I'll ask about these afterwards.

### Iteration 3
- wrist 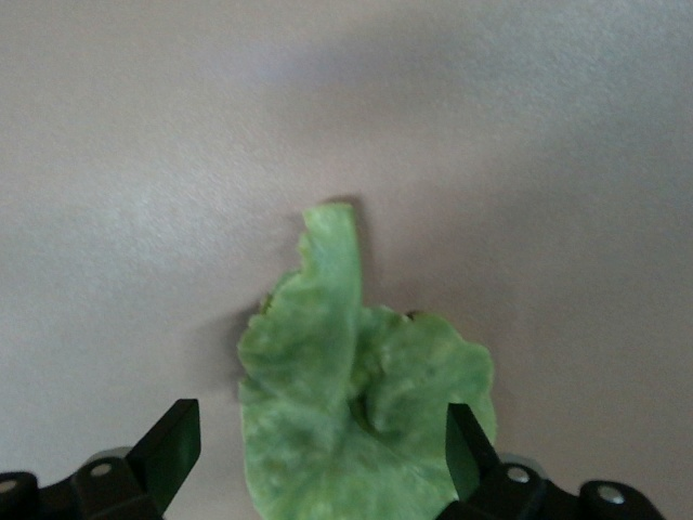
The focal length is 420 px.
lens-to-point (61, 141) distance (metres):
0.15
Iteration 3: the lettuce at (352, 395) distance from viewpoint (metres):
0.16
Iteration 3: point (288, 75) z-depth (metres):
0.14

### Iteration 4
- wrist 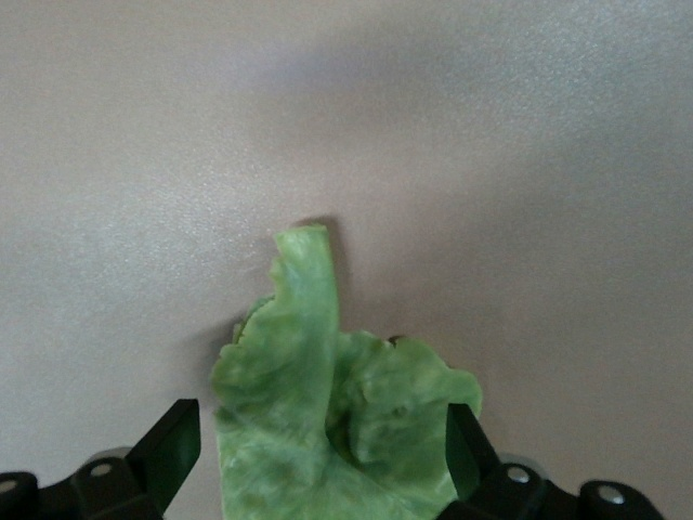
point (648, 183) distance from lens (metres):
0.14

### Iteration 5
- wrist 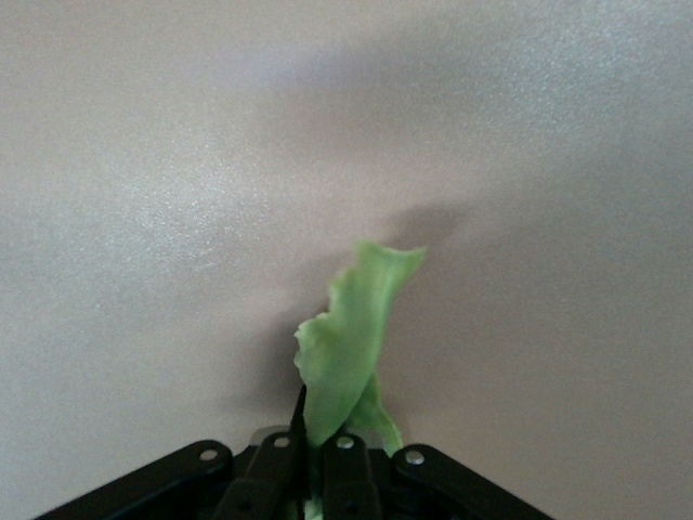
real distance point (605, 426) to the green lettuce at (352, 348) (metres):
0.11

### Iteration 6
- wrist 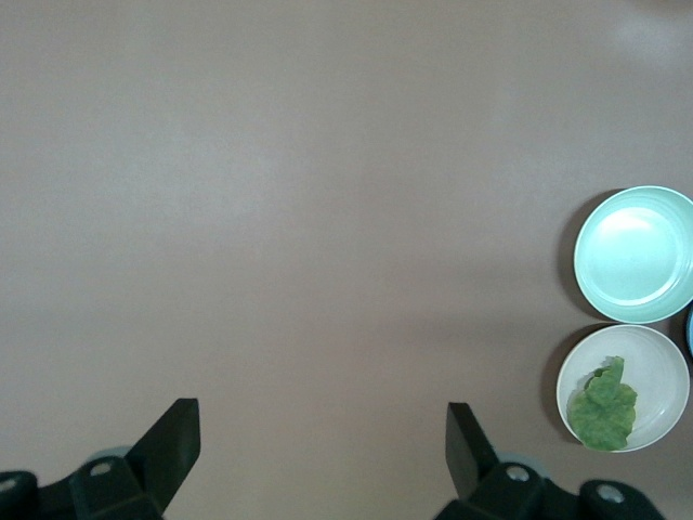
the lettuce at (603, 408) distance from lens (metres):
0.62
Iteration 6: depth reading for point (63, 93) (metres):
0.59
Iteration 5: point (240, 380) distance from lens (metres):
0.15
